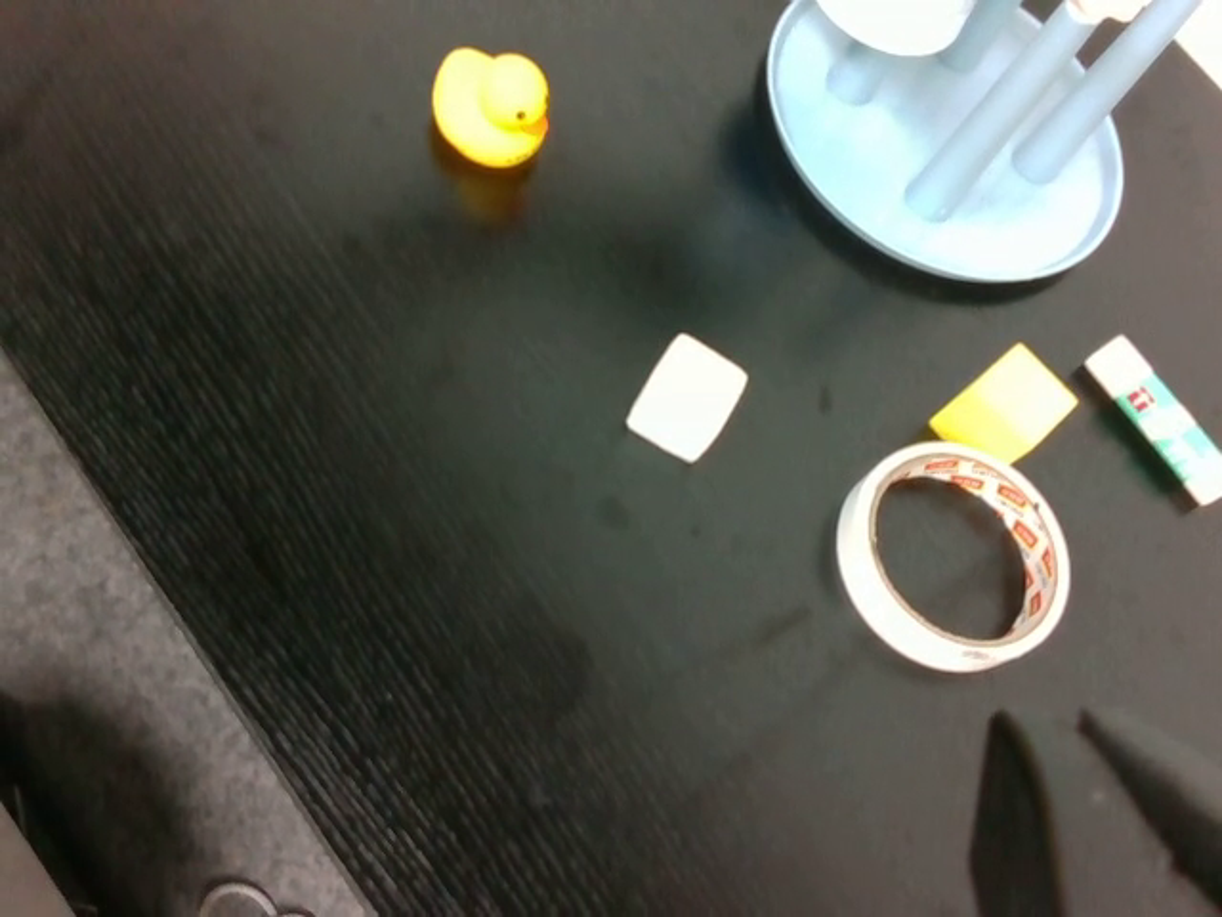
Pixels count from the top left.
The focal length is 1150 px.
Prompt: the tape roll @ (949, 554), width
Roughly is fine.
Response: 9 centimetres

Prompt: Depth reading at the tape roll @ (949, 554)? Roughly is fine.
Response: 49 centimetres

